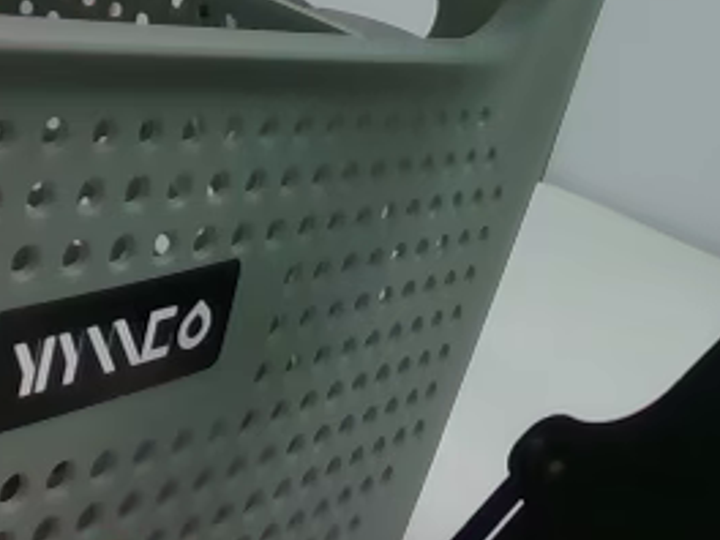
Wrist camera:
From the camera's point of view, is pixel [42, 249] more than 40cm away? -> No.
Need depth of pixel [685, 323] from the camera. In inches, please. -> About 30.5in.
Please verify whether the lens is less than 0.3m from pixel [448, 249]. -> No.
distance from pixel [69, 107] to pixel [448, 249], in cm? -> About 14.2cm.
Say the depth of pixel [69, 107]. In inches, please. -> About 9.8in.
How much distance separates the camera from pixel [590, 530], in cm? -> About 32.9cm.
